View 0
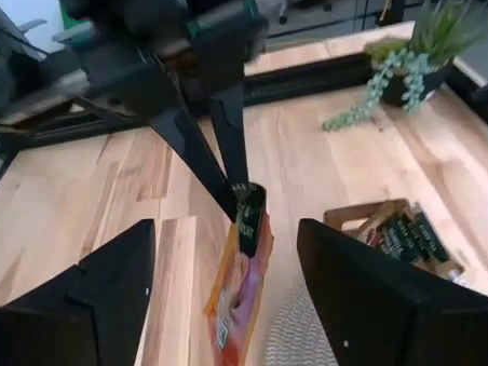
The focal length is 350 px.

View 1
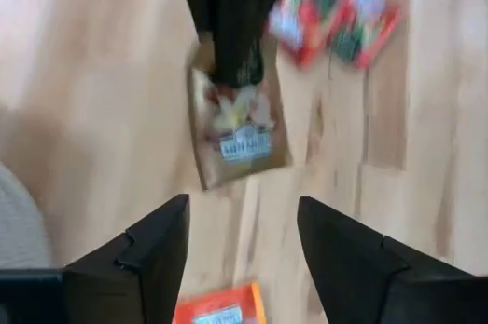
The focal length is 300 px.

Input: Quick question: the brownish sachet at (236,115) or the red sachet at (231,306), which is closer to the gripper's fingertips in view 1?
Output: brownish sachet
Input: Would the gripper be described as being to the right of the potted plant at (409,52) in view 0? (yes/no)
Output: no
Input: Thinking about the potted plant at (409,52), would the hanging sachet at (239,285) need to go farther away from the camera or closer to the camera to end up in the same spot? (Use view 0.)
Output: farther
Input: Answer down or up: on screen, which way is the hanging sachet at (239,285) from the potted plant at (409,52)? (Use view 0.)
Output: down
